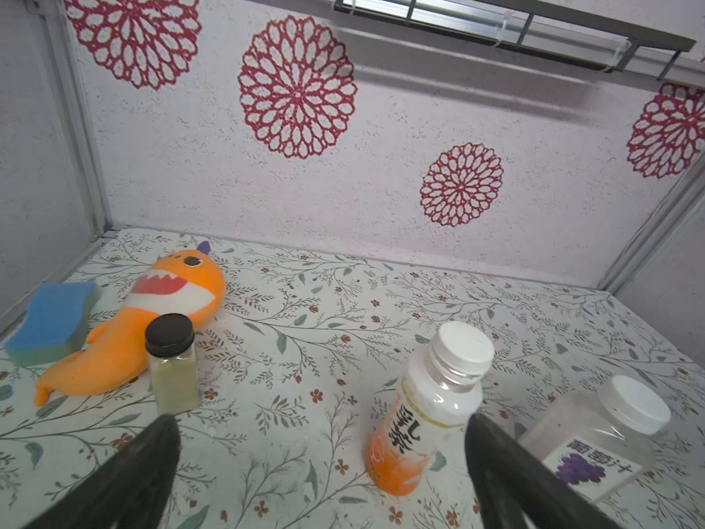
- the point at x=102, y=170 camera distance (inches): 20.9
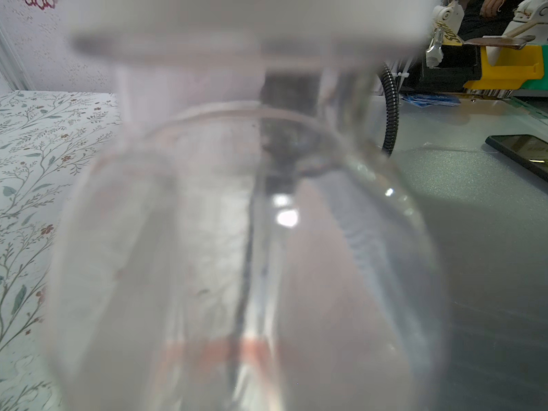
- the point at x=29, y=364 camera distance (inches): 5.9
